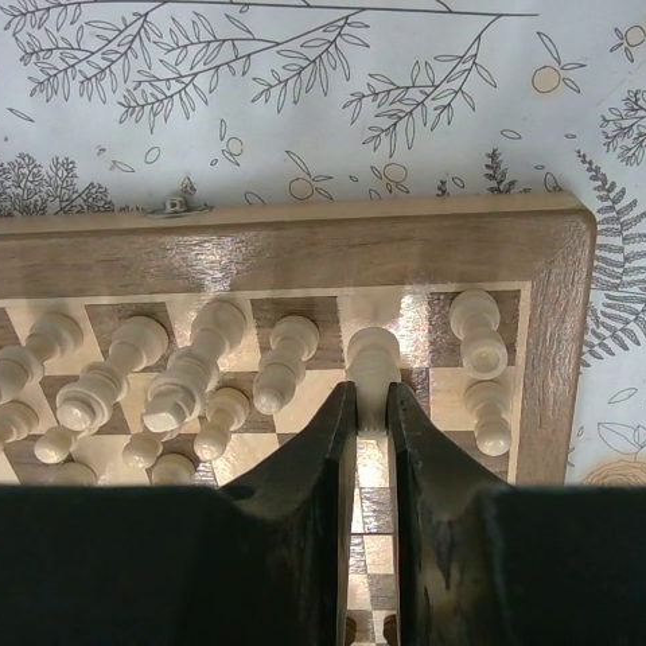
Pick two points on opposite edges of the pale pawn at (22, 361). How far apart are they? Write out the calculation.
True size: about 1.4 cm
Opposite edges: (10, 346), (38, 381)
Size in the image = sqrt((38 - 10)^2 + (381 - 346)^2) = 45 px
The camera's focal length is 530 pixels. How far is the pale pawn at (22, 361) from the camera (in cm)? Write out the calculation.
Depth = focal length * true size / size in the image = 530 * 1.4 / 45 = 16.5 cm
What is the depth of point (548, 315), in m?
0.179
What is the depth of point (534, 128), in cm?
17.3
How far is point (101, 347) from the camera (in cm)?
19.6
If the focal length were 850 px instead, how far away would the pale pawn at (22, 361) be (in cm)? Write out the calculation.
Depth = focal length * true size / size in the image = 850 * 1.4 / 45 = 26.4 cm
